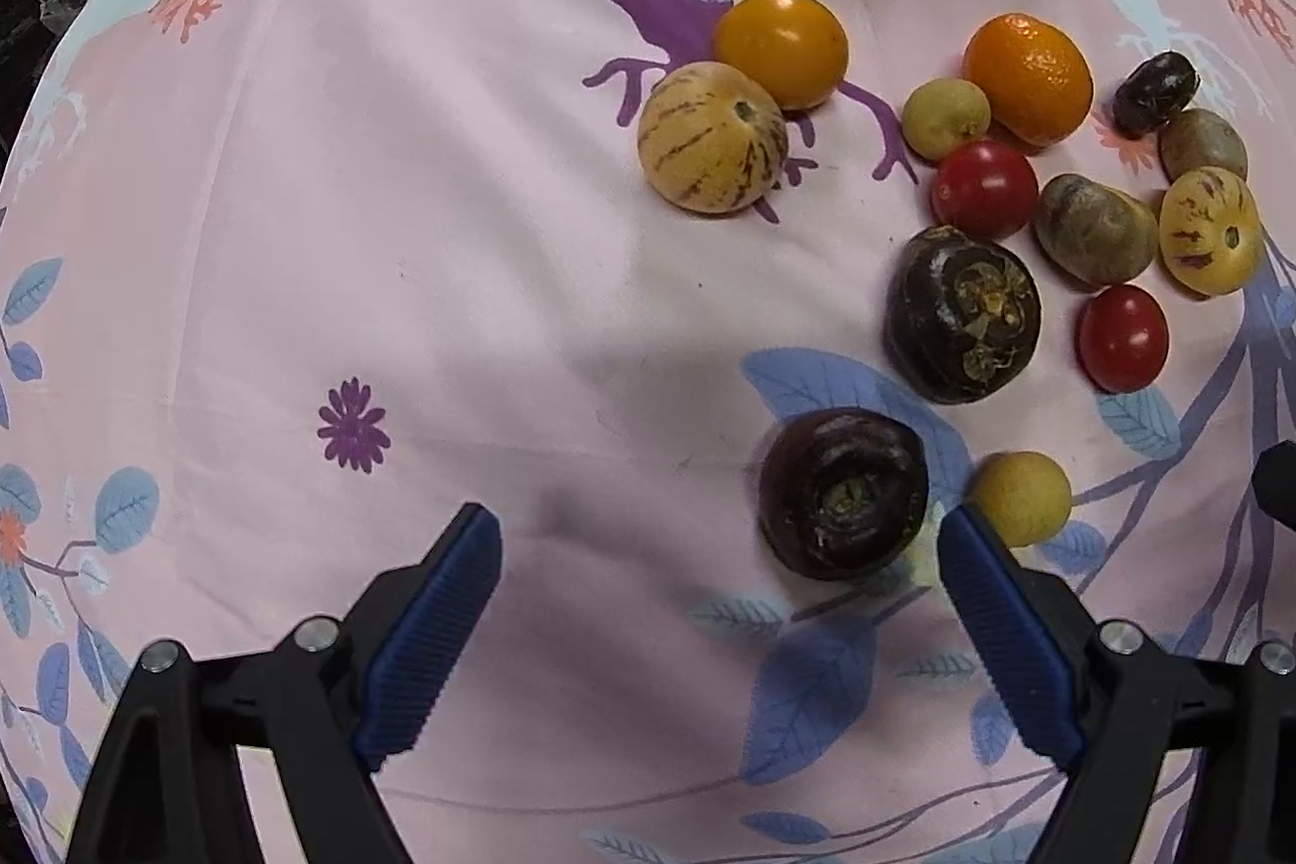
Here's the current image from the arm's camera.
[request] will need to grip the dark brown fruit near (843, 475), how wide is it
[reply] 4.1 centimeters
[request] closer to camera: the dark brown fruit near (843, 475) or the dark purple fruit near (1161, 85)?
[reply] the dark brown fruit
